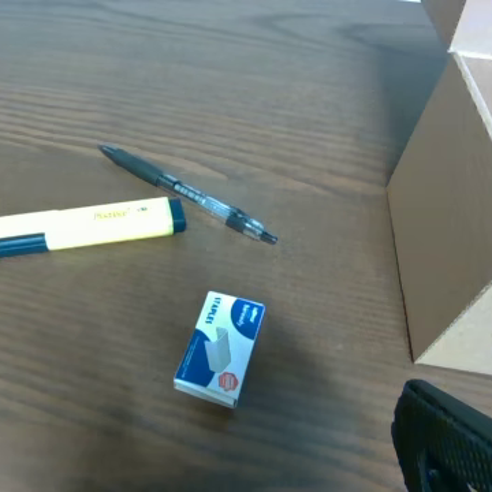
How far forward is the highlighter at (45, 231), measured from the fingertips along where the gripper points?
Moving straight along its axis, the tool tip reaches the level of the highlighter at (45, 231) after 16.4 cm.
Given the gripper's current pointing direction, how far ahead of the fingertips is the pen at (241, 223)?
In the gripper's forward direction, the gap from the tips to the pen at (241, 223) measures 18.4 cm.
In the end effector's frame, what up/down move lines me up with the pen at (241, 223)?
The TCP, moving up or down in the gripper frame to center on the pen at (241, 223), needs to go 3.7 cm down.
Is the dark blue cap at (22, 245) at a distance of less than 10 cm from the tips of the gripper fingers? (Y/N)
N
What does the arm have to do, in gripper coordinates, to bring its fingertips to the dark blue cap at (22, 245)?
In the gripper's frame, the offset from the fingertips to the dark blue cap at (22, 245) is 9.5 cm to the left, 4.0 cm down and 16.0 cm forward.
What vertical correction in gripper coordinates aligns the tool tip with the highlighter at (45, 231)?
For the arm to point straight at the highlighter at (45, 231), its up/down shift in the gripper's frame is 3.4 cm down.
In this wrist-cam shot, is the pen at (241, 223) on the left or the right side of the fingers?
To center on the pen at (241, 223), the arm must translate right.
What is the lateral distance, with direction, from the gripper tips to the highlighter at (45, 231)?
The left-right offset of the highlighter at (45, 231) with respect to the end effector is 8.2 cm to the left.
